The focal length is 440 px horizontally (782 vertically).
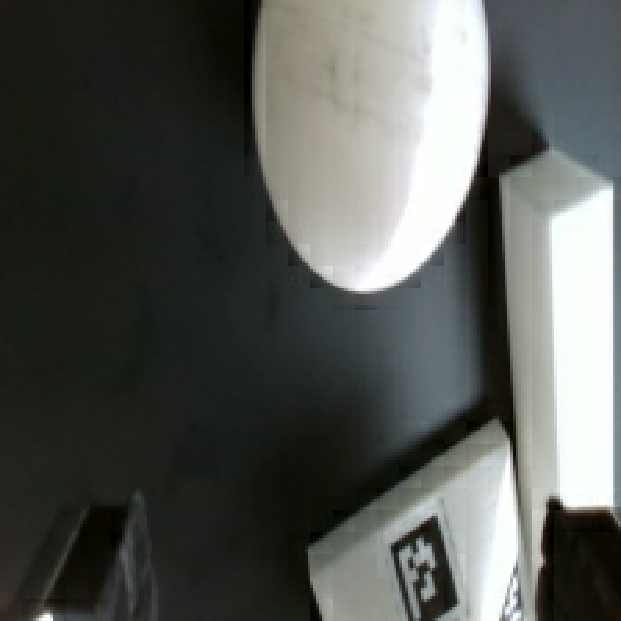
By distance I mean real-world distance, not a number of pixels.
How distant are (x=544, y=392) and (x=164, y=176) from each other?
135 millimetres

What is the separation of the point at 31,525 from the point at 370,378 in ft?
0.430

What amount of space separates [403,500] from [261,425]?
6.0 cm

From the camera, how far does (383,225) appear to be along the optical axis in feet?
0.322

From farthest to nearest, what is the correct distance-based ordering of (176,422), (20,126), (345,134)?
(176,422) > (20,126) > (345,134)

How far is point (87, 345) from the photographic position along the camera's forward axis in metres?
0.152

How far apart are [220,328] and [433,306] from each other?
0.262 feet

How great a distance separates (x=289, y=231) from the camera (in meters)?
0.112

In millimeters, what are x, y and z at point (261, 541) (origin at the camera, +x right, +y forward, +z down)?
(-22, 180, 54)

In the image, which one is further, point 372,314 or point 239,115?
point 372,314

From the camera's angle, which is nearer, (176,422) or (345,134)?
(345,134)

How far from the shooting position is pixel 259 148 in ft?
0.357

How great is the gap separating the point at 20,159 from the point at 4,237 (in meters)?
0.016

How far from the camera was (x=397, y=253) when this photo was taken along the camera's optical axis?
0.339 ft

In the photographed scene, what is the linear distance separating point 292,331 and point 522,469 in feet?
0.333

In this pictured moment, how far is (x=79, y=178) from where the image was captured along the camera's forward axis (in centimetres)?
14.0

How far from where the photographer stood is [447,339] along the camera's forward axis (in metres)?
0.171

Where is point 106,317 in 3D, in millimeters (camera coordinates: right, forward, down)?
(-71, 151, 2)

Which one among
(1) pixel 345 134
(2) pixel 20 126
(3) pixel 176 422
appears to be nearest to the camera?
(1) pixel 345 134

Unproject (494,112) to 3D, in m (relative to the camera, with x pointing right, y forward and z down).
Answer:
(0.063, 0.153, -0.038)

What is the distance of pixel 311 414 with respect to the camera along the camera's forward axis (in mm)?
170

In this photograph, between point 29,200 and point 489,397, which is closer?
point 29,200

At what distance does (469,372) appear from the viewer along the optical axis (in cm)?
17.5
